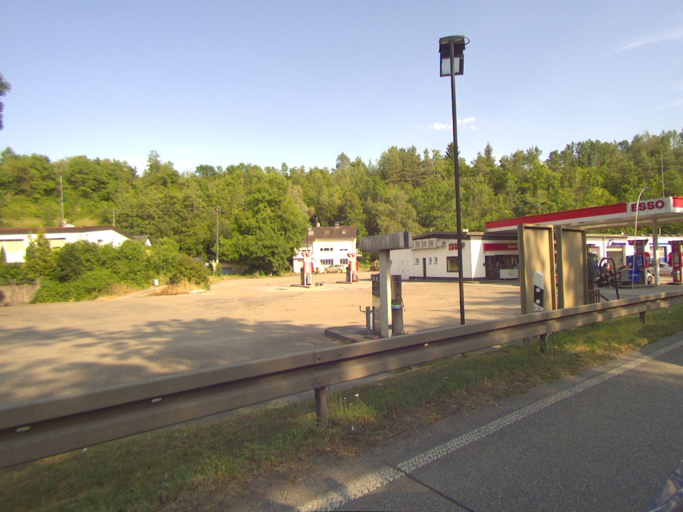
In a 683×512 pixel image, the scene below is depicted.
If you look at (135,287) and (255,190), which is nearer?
(135,287)

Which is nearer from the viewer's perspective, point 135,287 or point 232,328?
point 232,328

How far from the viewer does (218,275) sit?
6230 centimetres

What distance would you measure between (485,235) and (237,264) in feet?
162

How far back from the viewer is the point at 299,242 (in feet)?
255

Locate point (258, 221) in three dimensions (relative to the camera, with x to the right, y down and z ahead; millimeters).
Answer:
(-13304, -5292, 68241)

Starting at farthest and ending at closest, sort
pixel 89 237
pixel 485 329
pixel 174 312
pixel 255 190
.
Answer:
pixel 255 190, pixel 89 237, pixel 174 312, pixel 485 329

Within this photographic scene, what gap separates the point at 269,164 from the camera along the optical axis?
7365 cm

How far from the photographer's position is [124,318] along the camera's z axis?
54.3 feet

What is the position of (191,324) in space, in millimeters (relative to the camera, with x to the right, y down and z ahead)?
(-5035, 2226, 14492)

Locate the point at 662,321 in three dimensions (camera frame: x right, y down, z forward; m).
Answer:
(6.79, 1.32, 8.76)

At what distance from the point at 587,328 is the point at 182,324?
1215 centimetres

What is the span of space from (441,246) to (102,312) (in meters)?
30.2

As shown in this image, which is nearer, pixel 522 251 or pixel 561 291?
pixel 522 251

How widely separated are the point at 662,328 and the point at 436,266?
34479 millimetres

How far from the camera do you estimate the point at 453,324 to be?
1257cm

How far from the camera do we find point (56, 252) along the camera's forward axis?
43099 mm

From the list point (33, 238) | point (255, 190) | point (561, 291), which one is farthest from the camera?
point (255, 190)

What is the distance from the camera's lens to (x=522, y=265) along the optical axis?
752 centimetres

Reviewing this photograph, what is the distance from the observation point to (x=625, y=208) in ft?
88.4

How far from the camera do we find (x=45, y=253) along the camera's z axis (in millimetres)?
40391

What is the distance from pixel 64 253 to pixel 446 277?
3578 centimetres

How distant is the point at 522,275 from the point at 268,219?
2497 inches
